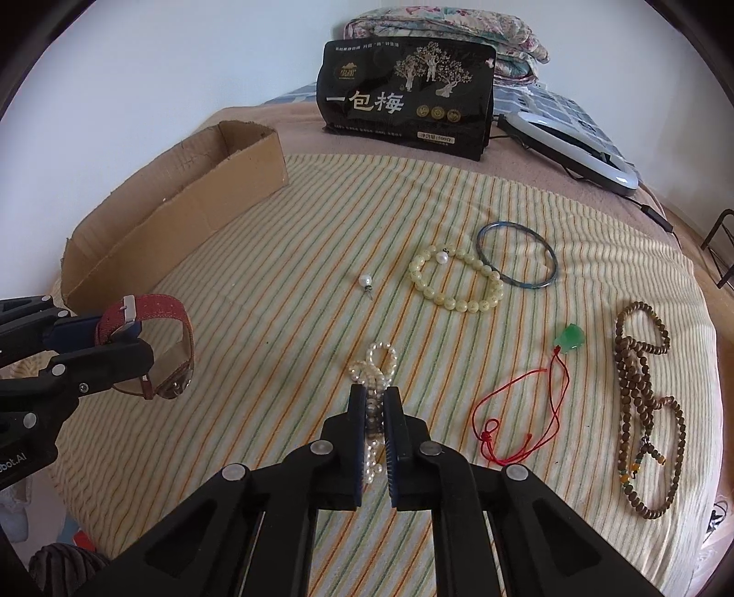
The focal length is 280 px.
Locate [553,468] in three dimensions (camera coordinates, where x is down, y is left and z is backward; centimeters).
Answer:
(8.3, -10.3, -11.7)

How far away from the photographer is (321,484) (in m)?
0.069

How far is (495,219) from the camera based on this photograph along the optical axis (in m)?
0.218

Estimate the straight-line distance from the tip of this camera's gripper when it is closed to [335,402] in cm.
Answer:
2.8

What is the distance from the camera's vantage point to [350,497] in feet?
0.217

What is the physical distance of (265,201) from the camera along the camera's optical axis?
0.254m

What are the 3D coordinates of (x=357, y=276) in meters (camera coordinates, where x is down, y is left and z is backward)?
(-0.029, 0.008, -0.191)

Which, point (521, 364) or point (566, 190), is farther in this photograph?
point (566, 190)

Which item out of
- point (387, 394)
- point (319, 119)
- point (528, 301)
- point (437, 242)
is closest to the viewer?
point (387, 394)

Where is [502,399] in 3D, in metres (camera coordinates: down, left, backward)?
(0.045, -0.075, -0.142)

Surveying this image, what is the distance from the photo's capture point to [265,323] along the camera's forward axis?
17.7cm

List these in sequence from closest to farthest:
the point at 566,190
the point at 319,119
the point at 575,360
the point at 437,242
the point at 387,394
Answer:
1. the point at 387,394
2. the point at 575,360
3. the point at 437,242
4. the point at 566,190
5. the point at 319,119

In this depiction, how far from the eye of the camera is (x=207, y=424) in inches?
5.63

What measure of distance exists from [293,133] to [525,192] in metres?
0.342

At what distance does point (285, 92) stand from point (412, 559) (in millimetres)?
1053

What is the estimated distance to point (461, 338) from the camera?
0.163 m

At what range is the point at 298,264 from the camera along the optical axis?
0.659ft

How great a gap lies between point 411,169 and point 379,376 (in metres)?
0.224

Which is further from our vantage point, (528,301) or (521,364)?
(528,301)

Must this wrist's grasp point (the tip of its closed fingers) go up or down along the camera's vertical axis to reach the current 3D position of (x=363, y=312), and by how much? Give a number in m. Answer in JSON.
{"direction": "up", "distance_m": 0.041}

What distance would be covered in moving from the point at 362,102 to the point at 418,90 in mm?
79

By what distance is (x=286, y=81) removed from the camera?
25.18 inches

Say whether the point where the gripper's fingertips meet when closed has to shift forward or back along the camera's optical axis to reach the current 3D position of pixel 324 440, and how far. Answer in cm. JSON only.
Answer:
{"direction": "back", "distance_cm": 4.3}

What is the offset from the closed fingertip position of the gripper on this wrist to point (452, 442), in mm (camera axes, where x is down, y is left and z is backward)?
(28, -42, -4)

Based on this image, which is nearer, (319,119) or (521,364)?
(521,364)

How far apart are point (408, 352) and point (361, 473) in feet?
0.309

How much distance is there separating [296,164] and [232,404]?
27.4 centimetres
